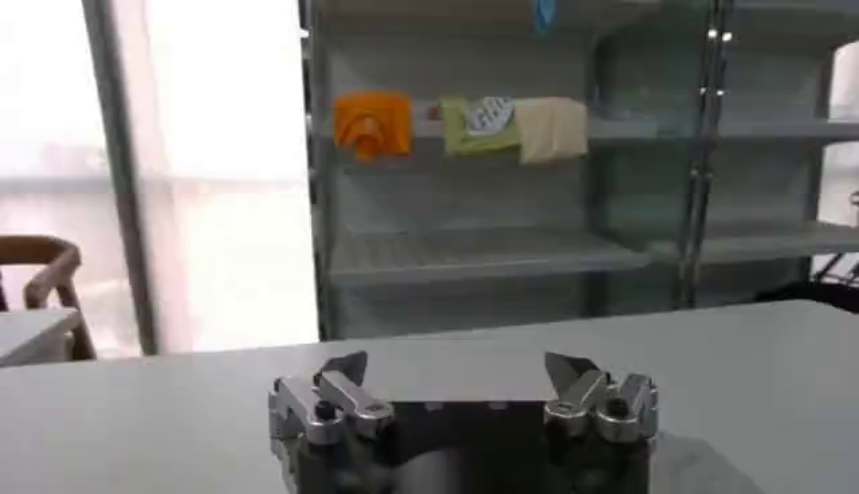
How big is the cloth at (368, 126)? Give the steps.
Real span ~ 17.7 cm
Endpoints: (334, 126), (410, 126)
Span in pixels = 410 - 334 = 76 px
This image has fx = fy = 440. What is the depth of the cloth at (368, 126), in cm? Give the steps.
Distance from the camera = focal length * real span / span in pixels = 440 * 17.7 / 76 = 102.5 cm
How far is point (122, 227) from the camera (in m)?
1.565
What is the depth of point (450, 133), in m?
1.078
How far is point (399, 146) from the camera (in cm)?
105.1
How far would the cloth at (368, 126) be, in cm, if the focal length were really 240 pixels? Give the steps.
Distance from the camera = focal length * real span / span in pixels = 240 * 17.7 / 76 = 55.9 cm
